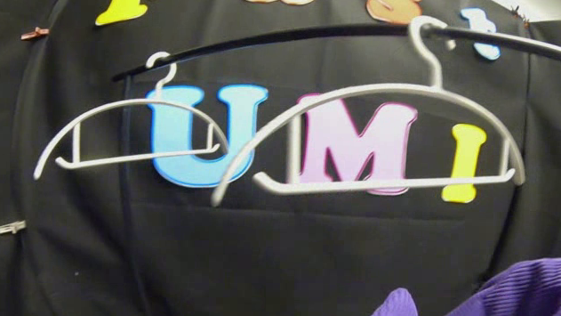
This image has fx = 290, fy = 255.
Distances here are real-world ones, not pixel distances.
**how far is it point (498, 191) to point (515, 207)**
134 mm

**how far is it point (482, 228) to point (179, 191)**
1016 mm

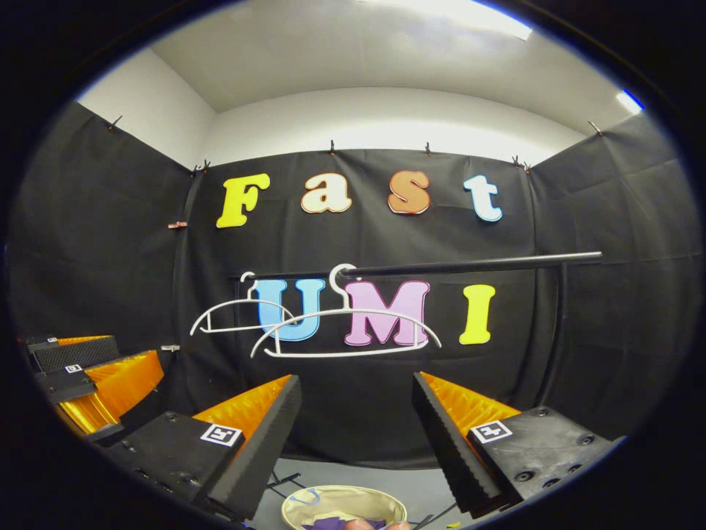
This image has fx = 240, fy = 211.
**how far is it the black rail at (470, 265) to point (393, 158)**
980 mm

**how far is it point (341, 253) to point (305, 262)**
156 mm

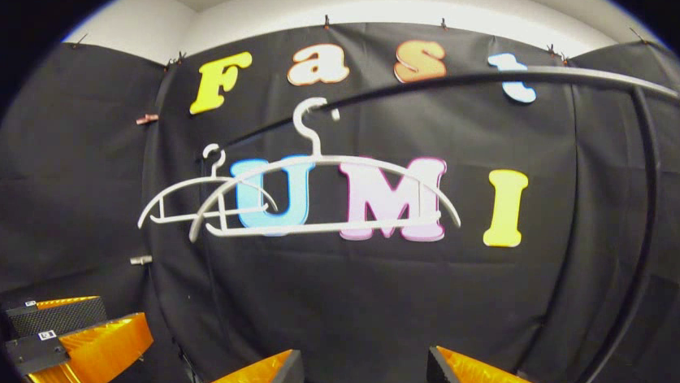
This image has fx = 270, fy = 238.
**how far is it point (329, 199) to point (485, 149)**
563 mm

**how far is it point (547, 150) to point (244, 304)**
1325 mm

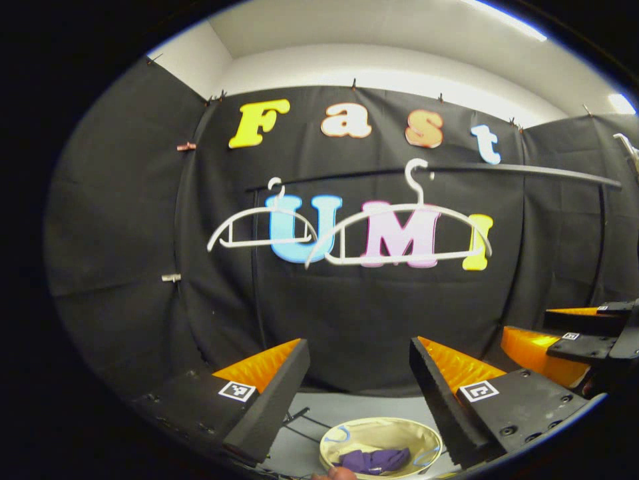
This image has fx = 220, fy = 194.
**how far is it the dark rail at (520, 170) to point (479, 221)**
725 mm

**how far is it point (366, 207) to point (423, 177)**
304 mm

